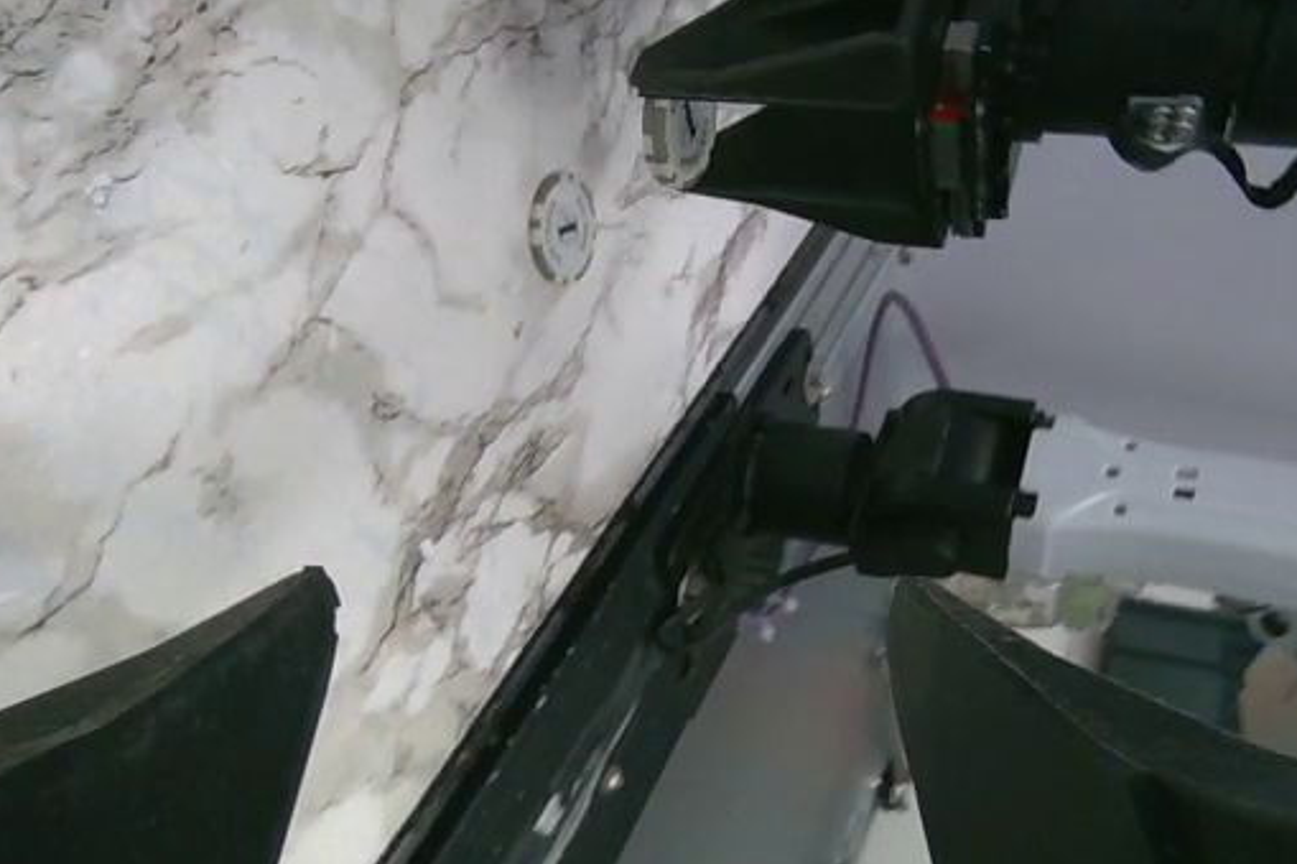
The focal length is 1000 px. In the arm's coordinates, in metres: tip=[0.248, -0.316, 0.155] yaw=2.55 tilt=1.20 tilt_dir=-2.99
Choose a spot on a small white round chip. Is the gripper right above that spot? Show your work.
Small white round chip: at (561, 207)
Going straight down, the gripper lands at: (63, 508)
Error right in the picture ≈ 0.189 m
Error up in the picture ≈ 0.073 m
Picture right, in the arm's axes = (cos(yaw), sin(yaw)) = (cos(2.55), sin(2.55)) = (-0.830, 0.558)
Picture up, in the arm's axes = (-sin(yaw), cos(yaw)) = (-0.558, -0.830)
Move = error right * picture right + error up * picture up = 0.189 * (-0.830, 0.558) + 0.073 * (-0.558, -0.830) = (-0.198, 0.045) m
New position = tip + move = (0.248, -0.316) + (-0.198, 0.045) = (0.050, -0.271) m
Distance to move = sqrt((-0.198)^2 + 0.045^2) = 0.203 m
Lined up (within 0.02 m)? 0.203 >= 0.02, so no
